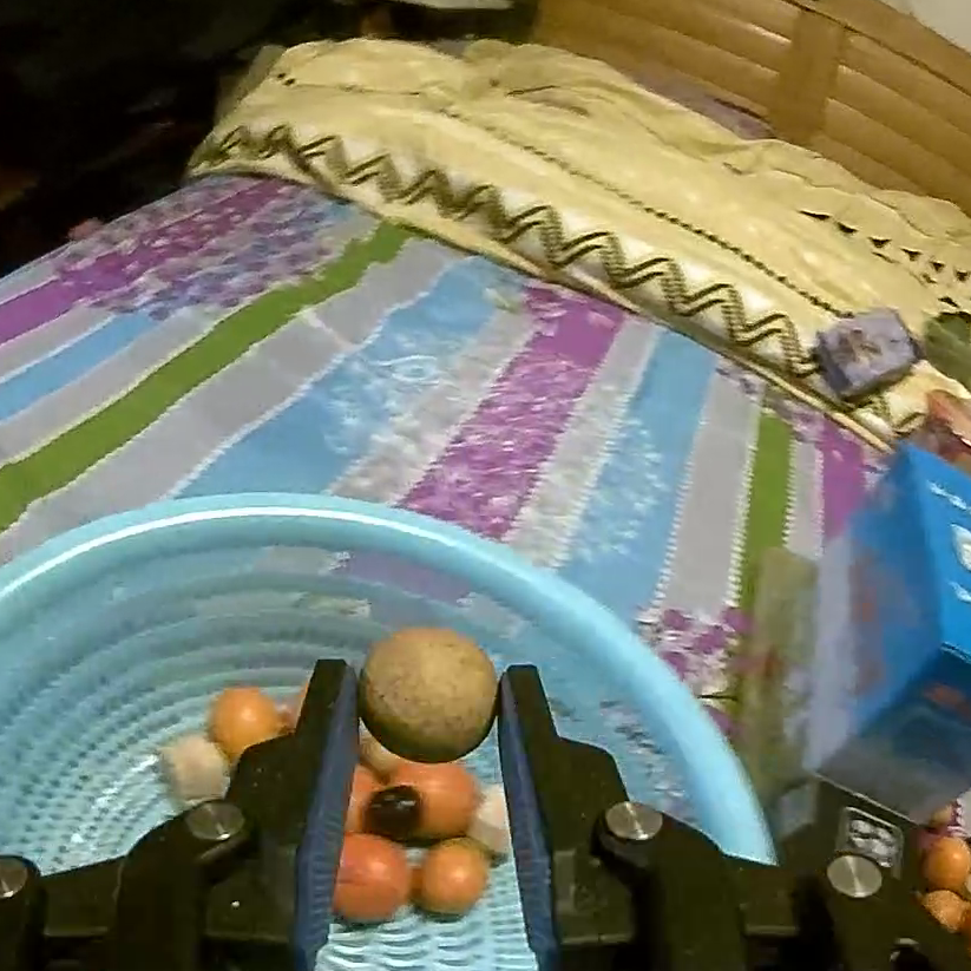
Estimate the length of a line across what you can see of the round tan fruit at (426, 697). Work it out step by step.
Physical size ≈ 2.4 cm
Edge pixels: (418, 763), (436, 627)
Apparent size = √((436 - 418)² + (763 - 627)²) = 137 px
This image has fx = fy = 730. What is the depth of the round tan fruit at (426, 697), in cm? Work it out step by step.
Depth = focal length · physical size / apparent size = 730 · 2.4 / 137 = 12.8 cm
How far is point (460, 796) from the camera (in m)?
0.321
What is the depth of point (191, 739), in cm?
31.4
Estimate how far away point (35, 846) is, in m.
0.268
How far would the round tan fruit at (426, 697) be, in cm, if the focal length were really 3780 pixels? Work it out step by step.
Depth = focal length · physical size / apparent size = 3780 · 2.4 / 137 = 66.2 cm
